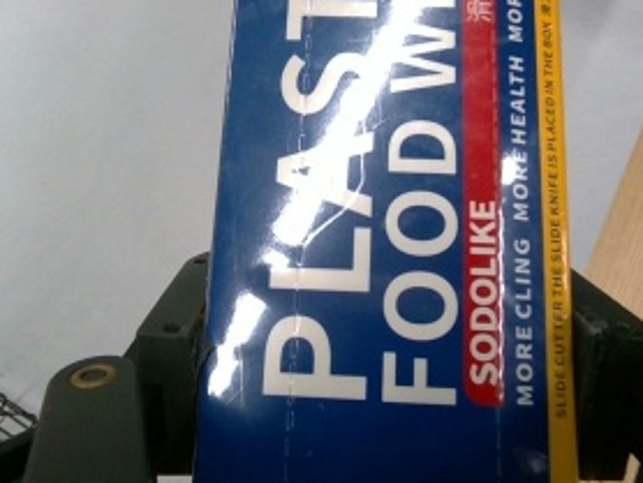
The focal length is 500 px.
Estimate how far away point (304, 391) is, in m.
0.070
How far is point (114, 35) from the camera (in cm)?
22.2
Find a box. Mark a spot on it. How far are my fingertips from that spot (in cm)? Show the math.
Where the fingertips would meet: pixel (364, 286), depth ~ 11.2 cm
Box: pixel (385, 435), depth ~ 6.8 cm
Ahead = object depth - fingertip depth = 6.8 - 11.2 = -4.4 cm
Right of the fingertips ~ -0.1 cm
Down from the fingertips ~ 2.0 cm
Total distance = sqrt(ahead**2 + right**2 + down**2) = sqrt((-4.4)**2 + (-0.1)**2 + 2.0**2) = 4.8 cm
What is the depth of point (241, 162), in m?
0.078
